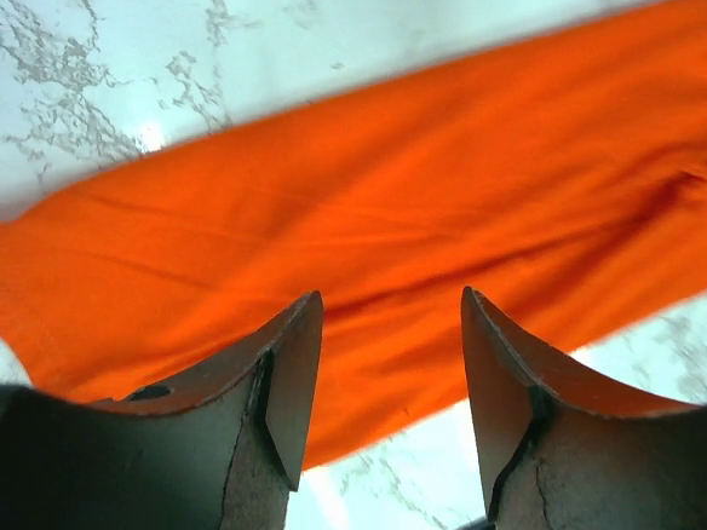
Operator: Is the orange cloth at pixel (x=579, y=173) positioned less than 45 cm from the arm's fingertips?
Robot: yes
